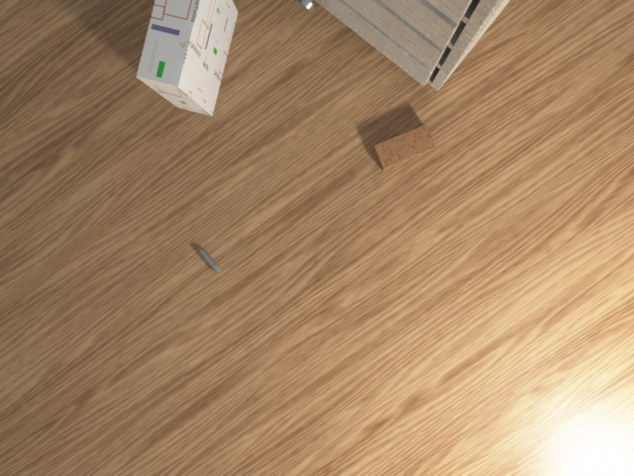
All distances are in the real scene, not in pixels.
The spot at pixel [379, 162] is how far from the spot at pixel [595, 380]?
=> Straight line: 48.0 cm.
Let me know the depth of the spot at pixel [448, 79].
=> Approximately 97.9 cm.
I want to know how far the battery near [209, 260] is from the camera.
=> About 98.9 cm from the camera.
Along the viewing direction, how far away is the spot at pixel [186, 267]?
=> The depth is 100.2 cm.
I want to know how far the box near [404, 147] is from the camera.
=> I'd say 96.0 cm.
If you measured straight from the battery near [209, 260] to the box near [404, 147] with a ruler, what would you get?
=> approx 35.3 cm
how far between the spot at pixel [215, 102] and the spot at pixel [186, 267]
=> Roughly 26.7 cm.
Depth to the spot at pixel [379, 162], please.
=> Roughly 98.3 cm from the viewpoint.
